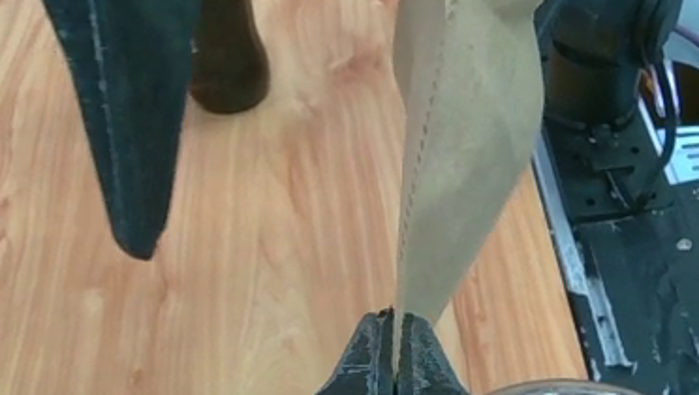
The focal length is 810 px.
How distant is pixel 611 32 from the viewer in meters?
0.47

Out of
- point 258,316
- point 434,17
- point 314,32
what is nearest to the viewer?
point 434,17

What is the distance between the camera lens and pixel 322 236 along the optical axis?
21.07 inches

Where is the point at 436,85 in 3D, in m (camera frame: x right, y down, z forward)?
(0.015, -0.019, 0.140)

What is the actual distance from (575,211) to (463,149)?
15.64 inches

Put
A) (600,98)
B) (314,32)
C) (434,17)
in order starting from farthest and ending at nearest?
1. (314,32)
2. (600,98)
3. (434,17)

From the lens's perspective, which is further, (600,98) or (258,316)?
(600,98)

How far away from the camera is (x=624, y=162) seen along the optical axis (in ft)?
1.75

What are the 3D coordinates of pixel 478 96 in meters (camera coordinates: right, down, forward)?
(0.023, -0.017, 0.141)

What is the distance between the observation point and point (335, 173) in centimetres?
57.0

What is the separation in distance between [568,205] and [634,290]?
7.3cm

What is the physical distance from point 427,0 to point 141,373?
392 mm

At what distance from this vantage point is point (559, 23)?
0.49 meters

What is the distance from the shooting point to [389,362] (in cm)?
11.8

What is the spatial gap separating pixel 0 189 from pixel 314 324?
0.26 metres

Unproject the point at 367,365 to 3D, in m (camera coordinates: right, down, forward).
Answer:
(0.003, 0.024, 0.115)

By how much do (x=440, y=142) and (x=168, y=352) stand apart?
1.261 feet

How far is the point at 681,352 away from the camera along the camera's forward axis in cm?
45.2

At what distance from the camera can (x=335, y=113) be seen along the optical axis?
1.993 feet

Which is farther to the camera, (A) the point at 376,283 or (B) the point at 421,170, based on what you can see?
(A) the point at 376,283

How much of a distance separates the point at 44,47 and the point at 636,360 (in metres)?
0.52

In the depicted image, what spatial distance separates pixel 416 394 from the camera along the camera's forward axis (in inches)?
4.06

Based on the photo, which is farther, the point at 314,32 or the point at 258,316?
the point at 314,32
